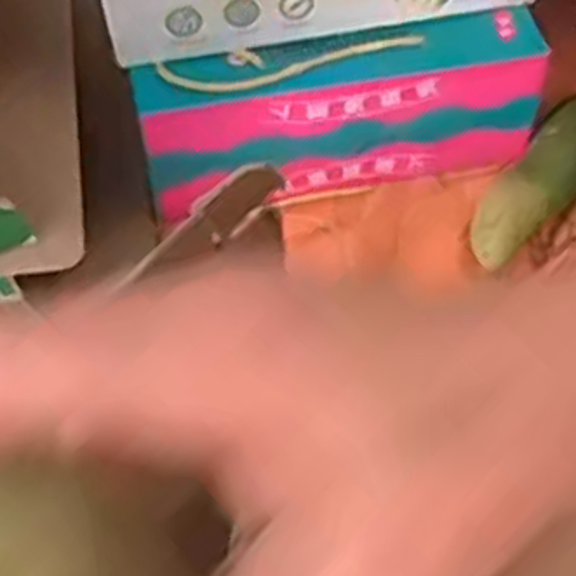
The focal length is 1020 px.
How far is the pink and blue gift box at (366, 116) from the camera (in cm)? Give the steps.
Endpoints: (142, 148), (545, 76)
Actual size ≈ 34.7 cm
Apparent size = √((545 − 142)² + (148 − 76)²) = 409 px
Distance from the camera = focal length × actual size / apparent size = 1020 × 34.7 / 409 = 86.5 cm
